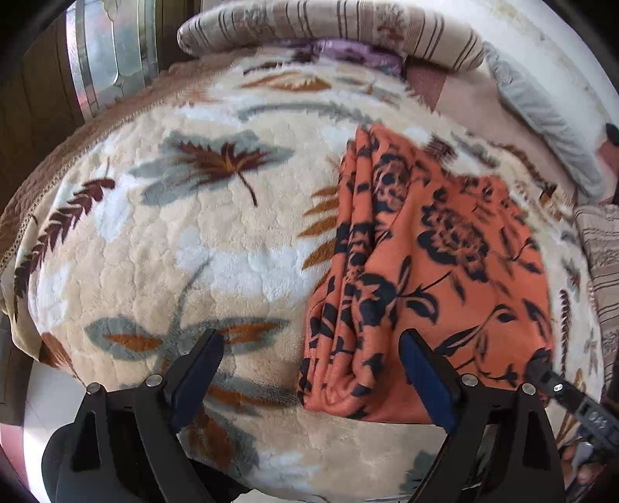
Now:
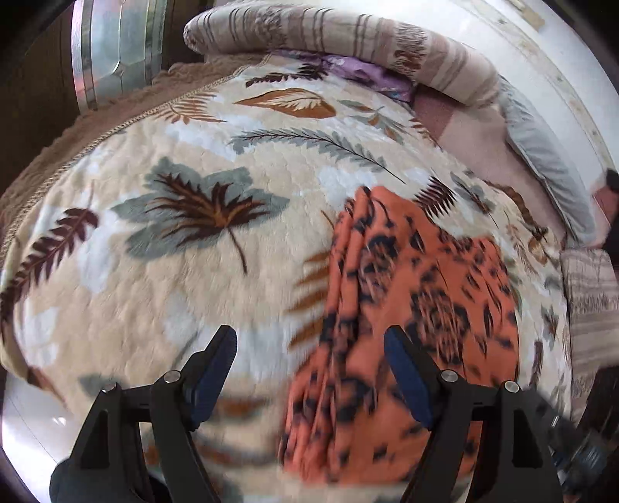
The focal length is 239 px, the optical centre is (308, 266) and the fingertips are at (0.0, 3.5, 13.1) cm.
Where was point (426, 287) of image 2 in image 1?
[440, 206]
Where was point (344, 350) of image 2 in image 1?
[362, 257]
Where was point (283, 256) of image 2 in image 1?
[292, 191]
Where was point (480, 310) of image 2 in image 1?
[498, 234]
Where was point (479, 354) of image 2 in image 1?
[505, 275]
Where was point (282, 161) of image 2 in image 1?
[284, 123]
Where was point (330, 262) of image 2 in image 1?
[339, 190]
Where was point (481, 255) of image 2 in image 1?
[490, 188]
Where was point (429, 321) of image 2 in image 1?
[447, 235]
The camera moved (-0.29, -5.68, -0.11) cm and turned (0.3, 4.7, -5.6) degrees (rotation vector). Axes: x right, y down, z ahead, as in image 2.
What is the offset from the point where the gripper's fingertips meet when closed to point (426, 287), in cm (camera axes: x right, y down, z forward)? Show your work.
Match in image 1: (440, 206)
Lens distortion: too large to triangulate
Depth by eye ≈ 17.3 cm
Right of the camera ≈ 9.4 cm
Down from the camera ≈ 1.7 cm
Offset = (right, down, depth) - fingertips = (9.4, 1.7, 17.3) - (0.0, 3.5, 13.1) = (9.4, -1.8, 4.2) cm
Is that point where the fingertips would close? no
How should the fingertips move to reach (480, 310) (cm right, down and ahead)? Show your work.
Match in image 1: (498, 234)
Lens distortion: too large to triangulate
Depth by eye ≈ 18.7 cm
Right of the camera ≈ 16.8 cm
Down from the camera ≈ 4.4 cm
Offset = (right, down, depth) - fingertips = (16.8, 4.4, 18.7) - (0.0, 3.5, 13.1) = (16.8, 0.9, 5.6) cm
Is that point where the fingertips would close? no
